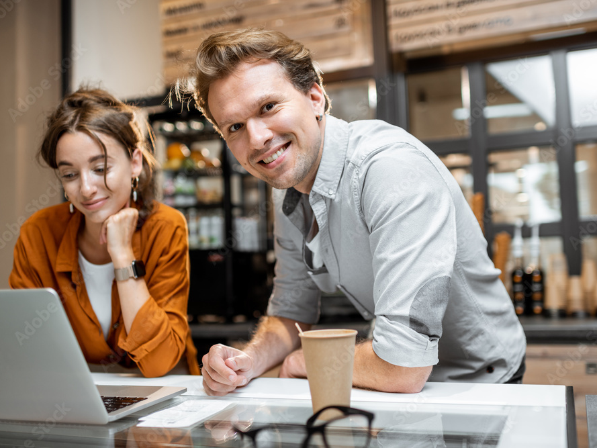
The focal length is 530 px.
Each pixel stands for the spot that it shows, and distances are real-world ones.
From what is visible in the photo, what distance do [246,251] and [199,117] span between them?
79 centimetres

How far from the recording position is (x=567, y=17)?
2408 millimetres

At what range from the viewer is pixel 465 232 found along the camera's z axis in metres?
1.13

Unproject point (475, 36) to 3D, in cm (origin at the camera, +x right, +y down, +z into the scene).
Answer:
(86, -91, 256)

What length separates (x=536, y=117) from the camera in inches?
109

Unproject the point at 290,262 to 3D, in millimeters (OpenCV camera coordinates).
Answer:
(-21, 102, 1386)

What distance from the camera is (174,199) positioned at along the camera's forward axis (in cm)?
297

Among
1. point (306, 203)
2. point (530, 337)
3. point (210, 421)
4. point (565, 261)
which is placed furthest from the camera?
point (565, 261)

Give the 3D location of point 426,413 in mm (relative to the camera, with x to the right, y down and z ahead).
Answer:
(182, 269, 753)

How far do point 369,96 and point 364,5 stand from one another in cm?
48

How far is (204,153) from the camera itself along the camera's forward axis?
3.02 meters

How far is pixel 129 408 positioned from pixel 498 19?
8.01 ft

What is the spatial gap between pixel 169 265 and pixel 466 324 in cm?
74

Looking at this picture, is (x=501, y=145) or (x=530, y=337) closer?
(x=530, y=337)

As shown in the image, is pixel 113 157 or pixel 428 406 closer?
pixel 428 406

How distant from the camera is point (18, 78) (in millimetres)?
2990

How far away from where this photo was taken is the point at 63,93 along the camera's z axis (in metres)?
3.13

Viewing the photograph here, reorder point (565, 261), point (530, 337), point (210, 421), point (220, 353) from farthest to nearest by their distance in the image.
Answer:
point (565, 261)
point (530, 337)
point (220, 353)
point (210, 421)

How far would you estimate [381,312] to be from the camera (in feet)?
3.14

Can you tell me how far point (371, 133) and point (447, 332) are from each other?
47 centimetres

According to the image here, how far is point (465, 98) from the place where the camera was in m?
2.84

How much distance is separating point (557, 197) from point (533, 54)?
2.41 ft

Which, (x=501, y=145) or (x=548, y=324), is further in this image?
(x=501, y=145)
